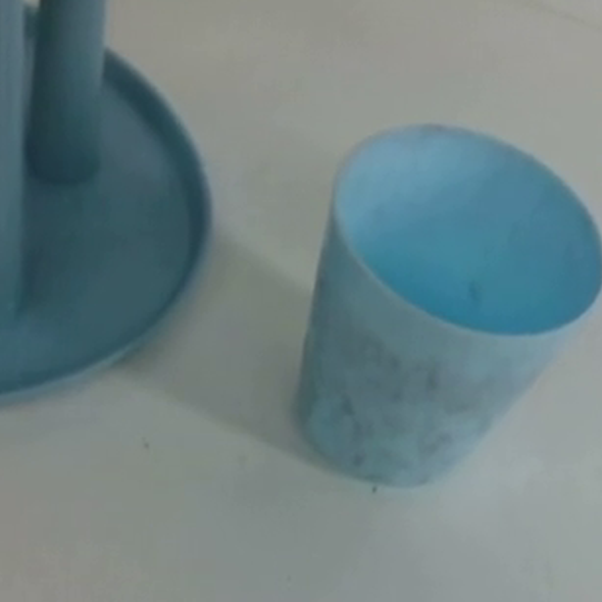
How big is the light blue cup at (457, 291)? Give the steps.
Real size ~ 10.4 cm
Edges: (419, 483), (488, 138)
Apparent size = sqrt((488 - 419)**2 + (483 - 138)**2) = 352 px
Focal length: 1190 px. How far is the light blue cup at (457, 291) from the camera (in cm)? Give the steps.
Depth = focal length * real size / apparent size = 1190 * 10.4 / 352 = 35.2 cm
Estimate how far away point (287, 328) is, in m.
0.401
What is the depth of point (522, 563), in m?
0.372
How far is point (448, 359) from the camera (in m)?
0.308
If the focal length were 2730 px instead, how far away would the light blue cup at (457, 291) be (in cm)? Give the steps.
Depth = focal length * real size / apparent size = 2730 * 10.4 / 352 = 80.7 cm
